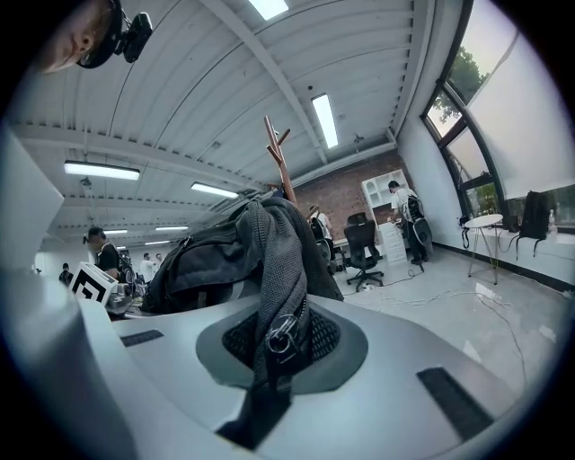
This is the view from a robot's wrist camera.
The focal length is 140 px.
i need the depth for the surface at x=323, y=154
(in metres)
I'd estimate 2.82 metres.
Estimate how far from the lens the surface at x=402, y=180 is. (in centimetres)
It's about 253 centimetres away.
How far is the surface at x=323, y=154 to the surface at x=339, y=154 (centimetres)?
I'd say 60 centimetres.
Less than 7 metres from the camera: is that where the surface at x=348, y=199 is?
yes
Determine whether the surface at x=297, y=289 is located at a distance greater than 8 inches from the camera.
no
